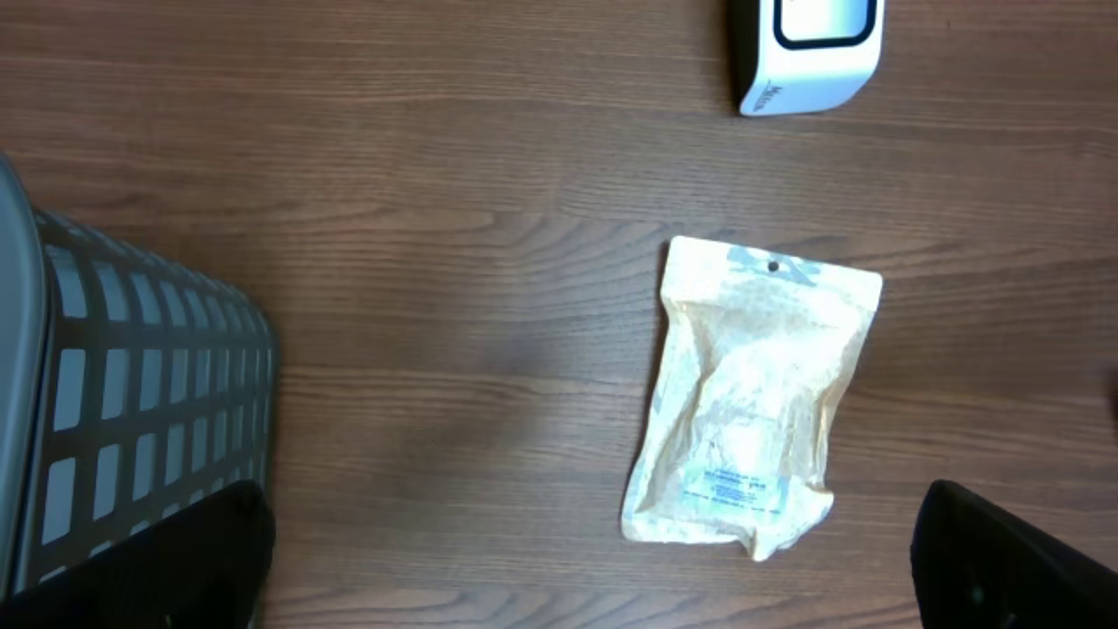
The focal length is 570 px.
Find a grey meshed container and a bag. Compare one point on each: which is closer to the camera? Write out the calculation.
Grey meshed container: pixel (137, 343), depth ≈ 22.1 cm
Bag: pixel (771, 311), depth ≈ 42.2 cm
Comparison: 22.1 < 42.2
Answer: grey meshed container
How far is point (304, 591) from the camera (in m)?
0.415
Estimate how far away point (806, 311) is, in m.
0.421
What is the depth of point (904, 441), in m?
0.449
